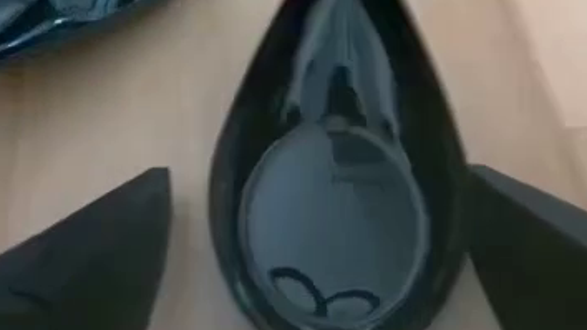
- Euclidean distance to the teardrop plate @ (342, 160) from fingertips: 0.4 inches
